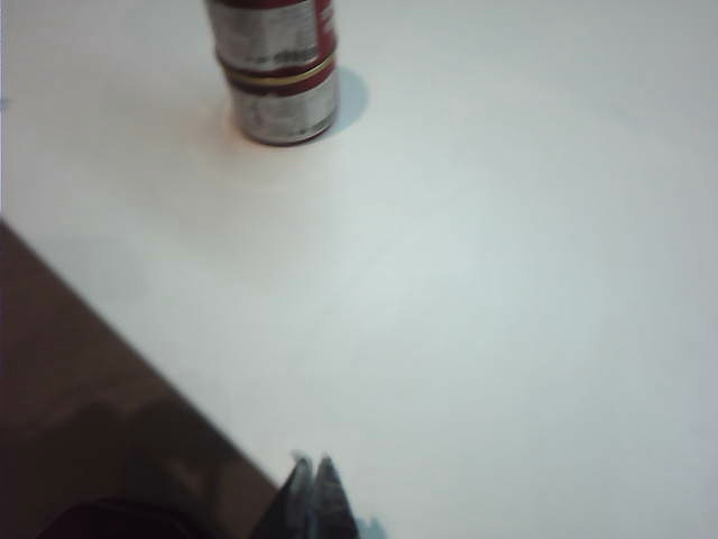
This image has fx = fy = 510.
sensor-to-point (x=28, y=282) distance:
8in.
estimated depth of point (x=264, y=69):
8in.
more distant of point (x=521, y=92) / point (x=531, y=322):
Point (x=521, y=92).
